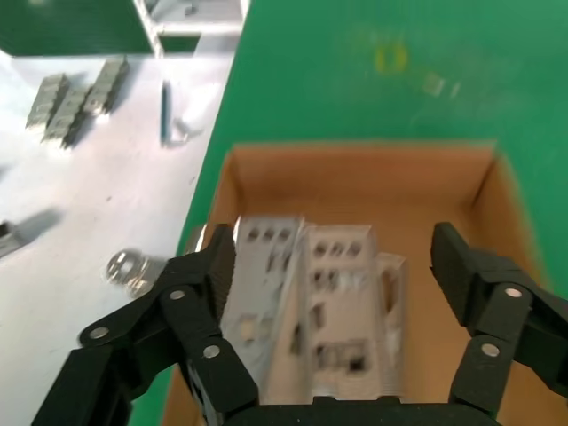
**Question:** Could you estimate how far the box located at (461, 177) is from the camera?
**Answer:** It's roughly 26.0 centimeters from the lens.

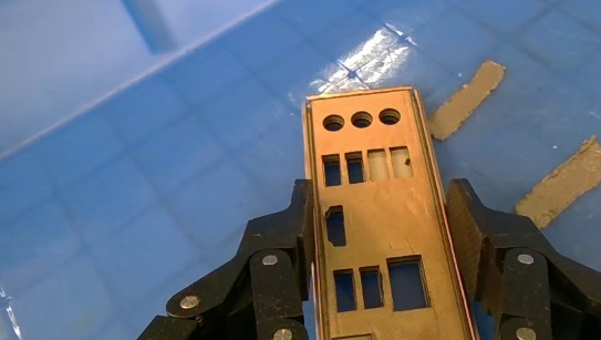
**Question:** Could you estimate how far the punched metal strip located at (375, 245) is from the camera?
**Answer:** It's roughly 16.6 centimeters from the lens.

